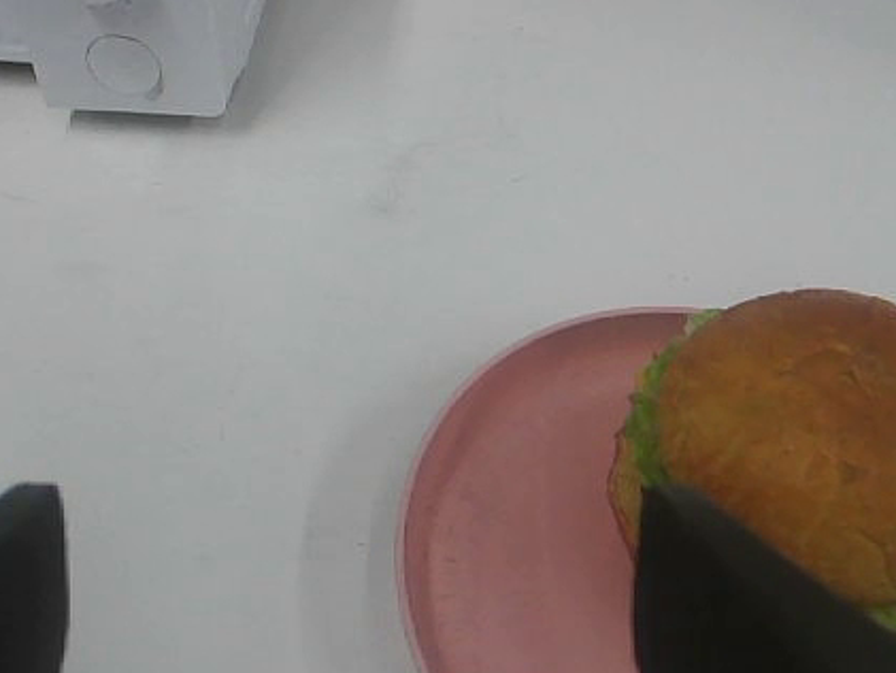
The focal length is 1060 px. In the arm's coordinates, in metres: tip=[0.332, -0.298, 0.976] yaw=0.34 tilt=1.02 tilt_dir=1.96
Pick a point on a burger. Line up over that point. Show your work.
Burger: at (833, 452)
Where the gripper would land: below the picture
Error right in the picture ~ 0.126 m
Error up in the picture ~ 0.095 m
Picture right, in the arm's axes = (cos(yaw), sin(yaw)) = (cos(0.34), sin(0.34)) = (0.943, 0.333)
Picture up, in the arm's axes = (-sin(yaw), cos(yaw)) = (-0.333, 0.943)
Move = error right * picture right + error up * picture up = 0.126 * (0.943, 0.333) + 0.095 * (-0.333, 0.943) = (0.087, 0.132) m
Goal = tip + move = (0.332, -0.298) + (0.087, 0.132) = (0.419, -0.166) m
Length of the move = sqrt(0.087**2 + 0.132**2) = 0.158 m
Lined up before the move (within 0.02 m)? 0.158 >= 0.02, so no
